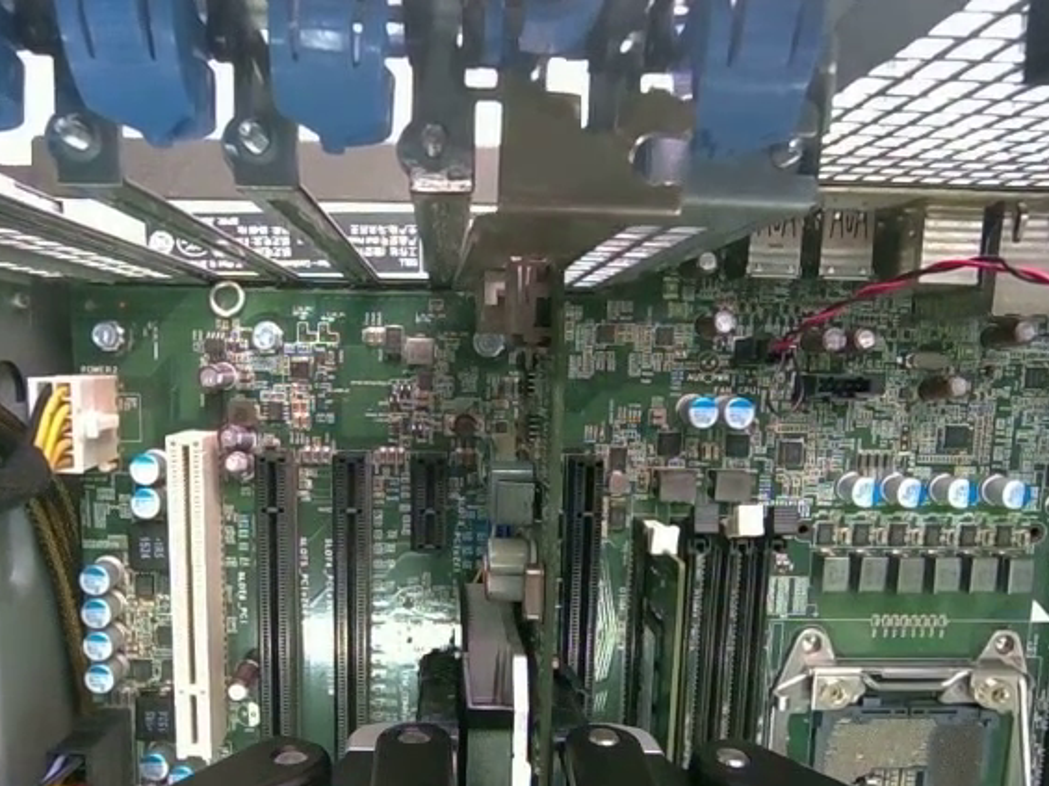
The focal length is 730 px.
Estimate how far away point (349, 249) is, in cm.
13.7
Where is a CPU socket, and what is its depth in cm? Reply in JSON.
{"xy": [908, 723], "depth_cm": 20.7}
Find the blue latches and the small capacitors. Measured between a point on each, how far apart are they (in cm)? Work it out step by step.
Blue latches: at (335, 56), depth ≈ 7.0 cm
Small capacitors: at (726, 407), depth ≈ 19.0 cm
Gap in the image plane ≈ 8.5 cm
Depth gap = 19.0 - 7.0 = 12.0 cm
Total distance = √(gap in the image plane² + depth gap²) = √(8.5² + 12.0²) = 14.7 cm
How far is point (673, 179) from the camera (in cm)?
8.4
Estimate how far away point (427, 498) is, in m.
0.197
